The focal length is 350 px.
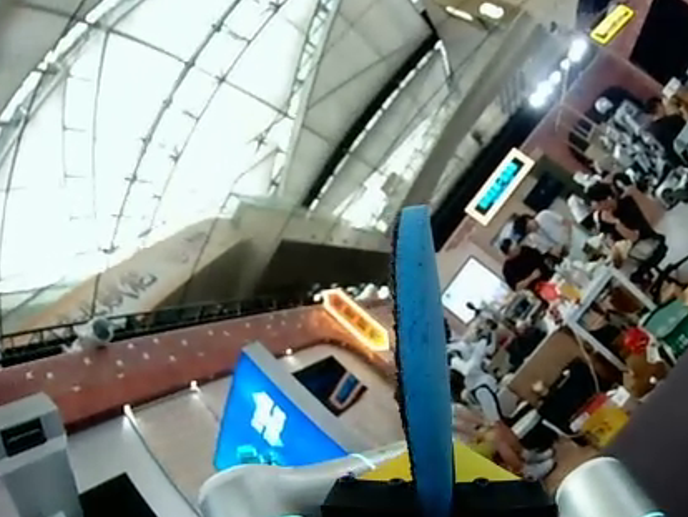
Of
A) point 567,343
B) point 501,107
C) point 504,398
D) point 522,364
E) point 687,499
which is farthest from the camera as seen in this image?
point 501,107

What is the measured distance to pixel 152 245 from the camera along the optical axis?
13.072 feet

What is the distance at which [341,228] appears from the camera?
621.0 centimetres

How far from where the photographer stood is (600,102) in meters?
3.210

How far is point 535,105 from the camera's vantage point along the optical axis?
5388 mm

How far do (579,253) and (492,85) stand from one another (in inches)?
150.60

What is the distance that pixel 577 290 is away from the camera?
6.922 feet

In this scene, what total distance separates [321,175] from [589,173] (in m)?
4.503

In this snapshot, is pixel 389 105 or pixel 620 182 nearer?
pixel 620 182

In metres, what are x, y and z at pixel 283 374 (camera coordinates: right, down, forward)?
(-0.255, 0.443, 1.323)

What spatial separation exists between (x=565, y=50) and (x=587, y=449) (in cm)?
629.1

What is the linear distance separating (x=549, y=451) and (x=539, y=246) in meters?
2.135

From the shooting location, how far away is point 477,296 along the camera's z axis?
6.277 meters

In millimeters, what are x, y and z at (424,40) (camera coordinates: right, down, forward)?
(1046, -3715, 4995)

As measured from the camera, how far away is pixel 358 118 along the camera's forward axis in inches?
206.89

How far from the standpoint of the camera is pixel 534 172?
569.1 cm

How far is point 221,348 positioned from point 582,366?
3.437 metres

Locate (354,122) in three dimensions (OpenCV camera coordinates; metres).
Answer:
(0.066, -2.137, 5.245)

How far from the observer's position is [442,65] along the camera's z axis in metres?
5.322

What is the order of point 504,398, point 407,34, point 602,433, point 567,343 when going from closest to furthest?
point 602,433 < point 567,343 < point 504,398 < point 407,34

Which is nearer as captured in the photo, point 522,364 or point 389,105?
point 522,364

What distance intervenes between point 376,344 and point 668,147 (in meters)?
4.565

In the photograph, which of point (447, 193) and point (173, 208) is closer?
point (173, 208)
